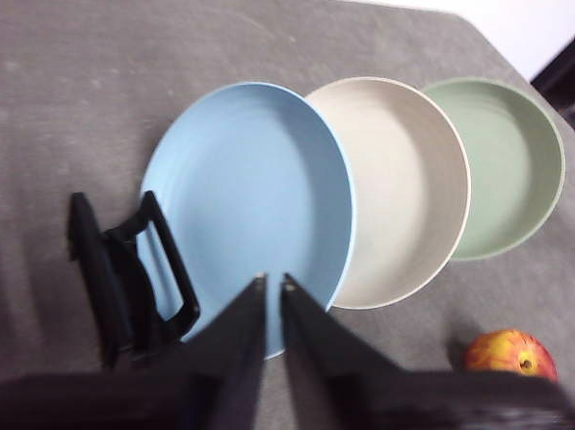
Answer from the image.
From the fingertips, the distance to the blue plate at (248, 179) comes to 22.6 centimeters.
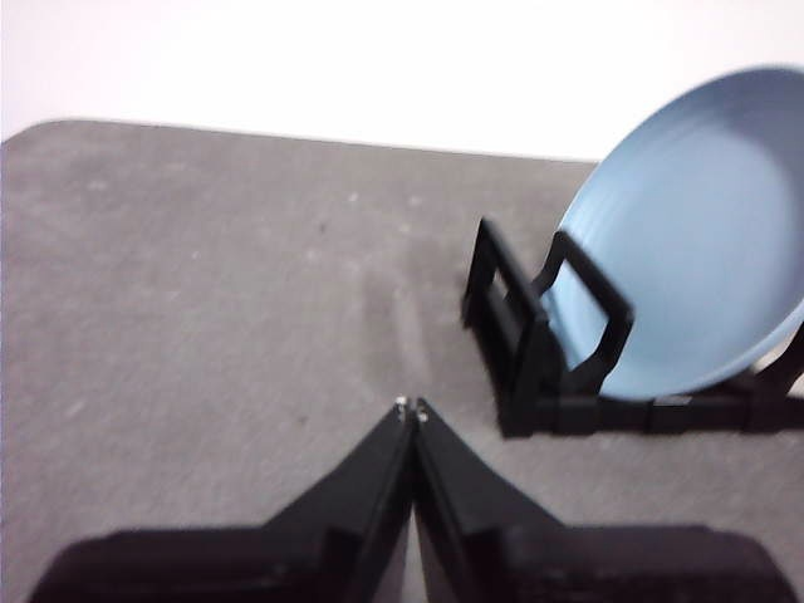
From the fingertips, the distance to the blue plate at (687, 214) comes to 29.4 centimeters.
